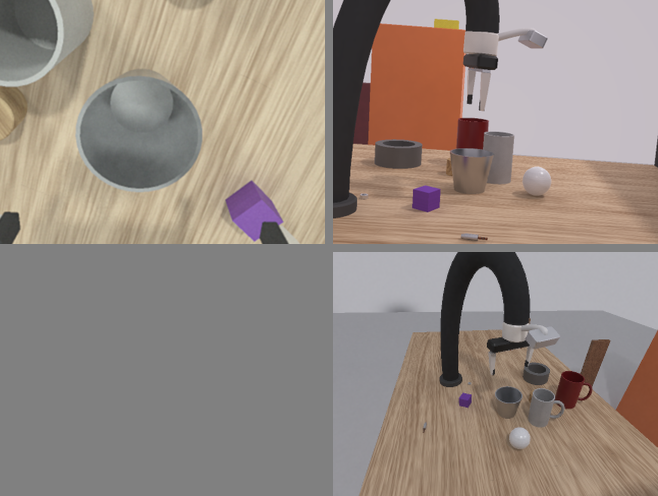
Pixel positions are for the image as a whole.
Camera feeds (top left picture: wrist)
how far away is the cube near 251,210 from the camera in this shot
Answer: Approx. 0.312 meters
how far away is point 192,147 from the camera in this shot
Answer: Approx. 0.247 meters
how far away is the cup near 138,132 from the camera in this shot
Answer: Approx. 0.312 meters
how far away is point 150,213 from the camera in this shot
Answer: Approx. 0.351 meters
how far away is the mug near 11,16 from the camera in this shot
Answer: Approx. 0.264 meters
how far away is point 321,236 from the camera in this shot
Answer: Approx. 0.366 meters
